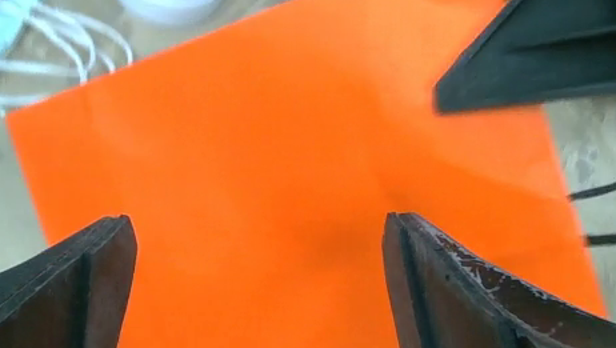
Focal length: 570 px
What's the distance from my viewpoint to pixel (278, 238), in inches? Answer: Roughly 11in from the viewpoint.
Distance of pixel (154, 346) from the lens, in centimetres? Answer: 30cm or so.
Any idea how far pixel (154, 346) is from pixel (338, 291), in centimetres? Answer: Roughly 10cm.
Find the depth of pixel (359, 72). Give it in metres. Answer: Approximately 0.25m.
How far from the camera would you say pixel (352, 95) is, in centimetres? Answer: Looks like 26cm.
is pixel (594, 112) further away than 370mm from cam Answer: yes
